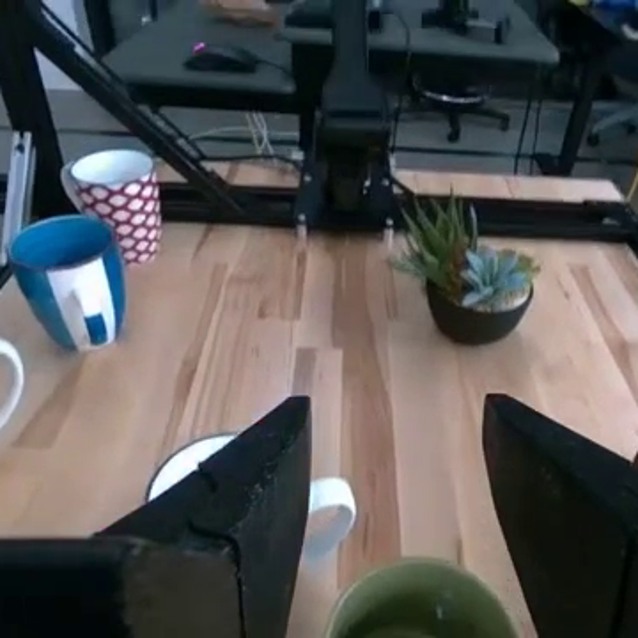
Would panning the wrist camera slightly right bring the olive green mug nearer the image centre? yes
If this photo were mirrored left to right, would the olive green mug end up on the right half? no
